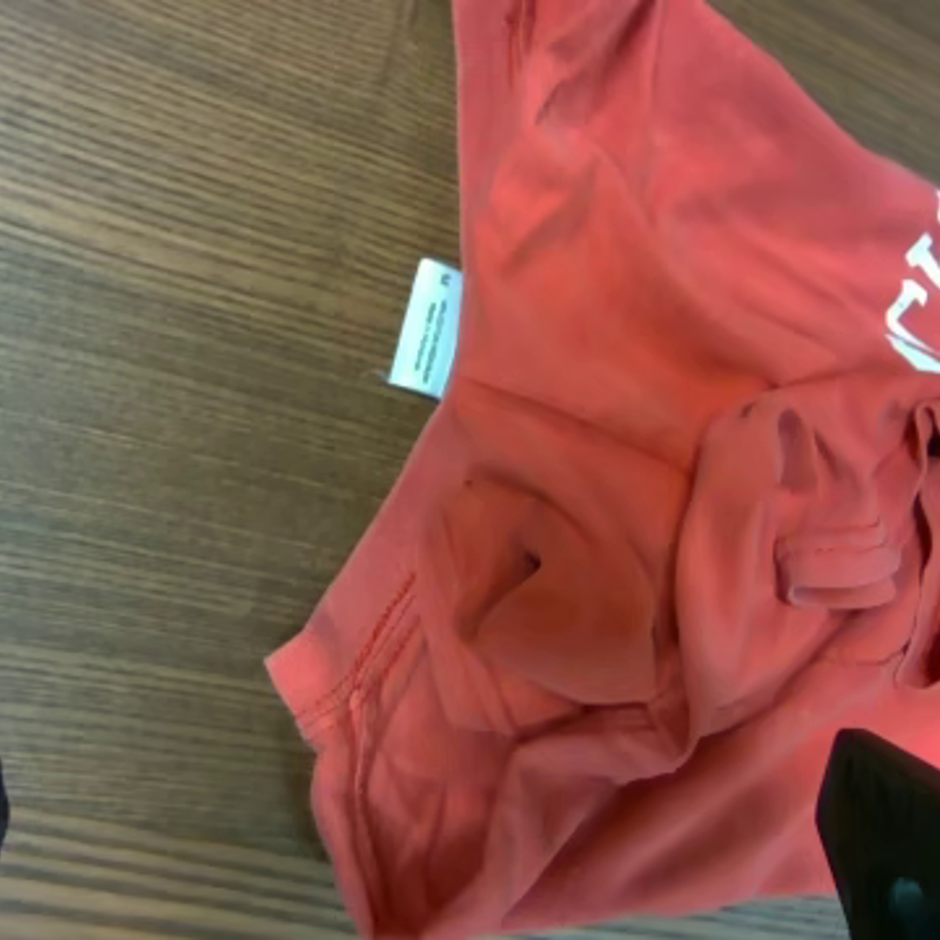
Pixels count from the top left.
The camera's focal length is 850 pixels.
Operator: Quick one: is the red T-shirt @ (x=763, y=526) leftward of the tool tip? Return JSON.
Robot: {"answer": false}
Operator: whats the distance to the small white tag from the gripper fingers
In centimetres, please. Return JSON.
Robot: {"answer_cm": 14}
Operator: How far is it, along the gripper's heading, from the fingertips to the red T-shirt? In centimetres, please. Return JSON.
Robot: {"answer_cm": 12}
